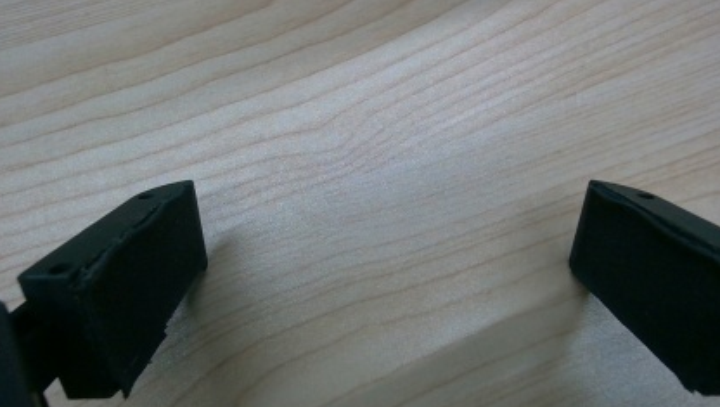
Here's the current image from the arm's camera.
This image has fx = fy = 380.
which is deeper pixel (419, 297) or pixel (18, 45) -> pixel (18, 45)
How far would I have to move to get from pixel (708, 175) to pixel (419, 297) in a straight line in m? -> approximately 0.090 meters
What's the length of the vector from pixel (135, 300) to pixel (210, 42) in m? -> approximately 0.092 meters
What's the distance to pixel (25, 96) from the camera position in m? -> approximately 0.115 meters
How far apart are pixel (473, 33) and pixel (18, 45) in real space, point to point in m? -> approximately 0.149 meters
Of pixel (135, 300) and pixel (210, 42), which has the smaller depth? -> pixel (135, 300)
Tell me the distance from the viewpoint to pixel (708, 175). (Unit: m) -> approximately 0.105 meters
